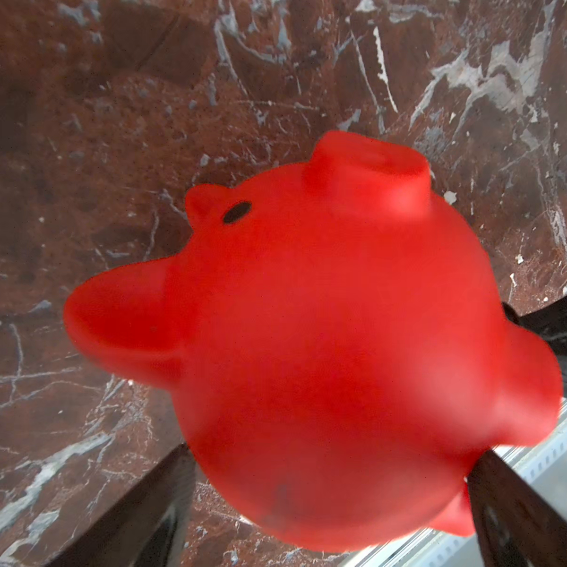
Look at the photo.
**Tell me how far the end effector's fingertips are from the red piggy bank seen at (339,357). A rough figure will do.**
4 cm

